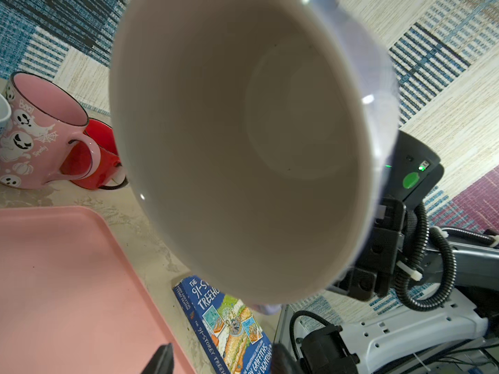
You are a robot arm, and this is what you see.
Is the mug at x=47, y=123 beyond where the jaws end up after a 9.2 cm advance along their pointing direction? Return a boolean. True
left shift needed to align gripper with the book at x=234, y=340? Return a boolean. False
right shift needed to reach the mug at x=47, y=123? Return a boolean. False
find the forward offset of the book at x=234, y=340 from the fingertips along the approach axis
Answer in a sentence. The gripper's remaining advance to be level with the book at x=234, y=340 is 18.8 cm.
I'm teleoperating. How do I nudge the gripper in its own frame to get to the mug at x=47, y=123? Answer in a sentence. In the end effector's own frame, reaching the mug at x=47, y=123 takes a move of 19.9 cm to the left, 4.1 cm up and 22.1 cm forward.
